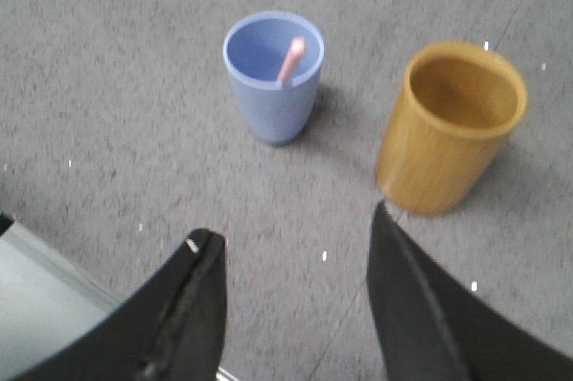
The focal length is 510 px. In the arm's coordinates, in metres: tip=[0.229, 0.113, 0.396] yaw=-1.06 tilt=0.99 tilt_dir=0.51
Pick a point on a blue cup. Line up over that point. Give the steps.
Blue cup: at (277, 110)
Spot straight below the gripper: below the picture
Gap right in the picture ≈ -0.012 m
Gap up in the picture ≈ 0.204 m
Picture right, in the arm's axes = (cos(yaw), sin(yaw)) = (cos(-1.06), sin(-1.06)) = (0.489, -0.872)
Picture up, in the arm's axes = (-sin(yaw), cos(yaw)) = (0.872, 0.489)
Move = gap right × picture right + gap up × picture up = -0.012 × (0.489, -0.872) + 0.204 × (0.872, 0.489) = (0.172, 0.110) m
New position = tip + move = (0.229, 0.113) + (0.172, 0.110) = (0.401, 0.223) m
Distance to move = √(0.172² + 0.110²) = 0.204 m
Lined up before the move (within 0.02 m)? 0.204 ≥ 0.02, so no
